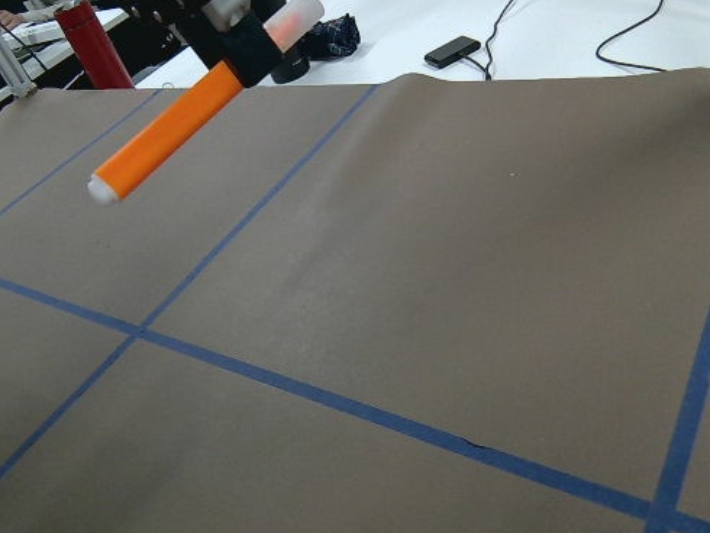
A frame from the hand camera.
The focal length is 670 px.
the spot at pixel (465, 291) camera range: 46.7cm
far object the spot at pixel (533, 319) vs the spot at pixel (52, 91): The spot at pixel (52, 91)
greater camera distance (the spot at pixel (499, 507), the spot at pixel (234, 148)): The spot at pixel (234, 148)
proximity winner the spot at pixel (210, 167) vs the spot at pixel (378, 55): The spot at pixel (210, 167)
